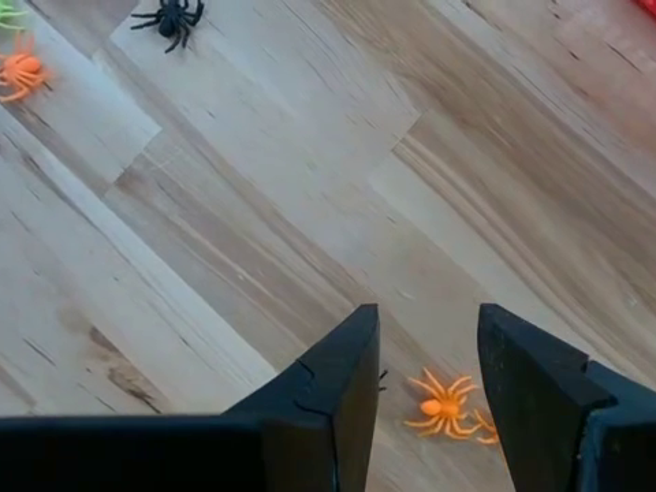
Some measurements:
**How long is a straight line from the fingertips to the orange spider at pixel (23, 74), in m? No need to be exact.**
roughly 0.23 metres

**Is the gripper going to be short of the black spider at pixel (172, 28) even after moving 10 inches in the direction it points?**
nope

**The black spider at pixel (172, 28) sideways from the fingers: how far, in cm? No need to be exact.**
left: 11 centimetres

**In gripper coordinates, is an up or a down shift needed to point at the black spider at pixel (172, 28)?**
up

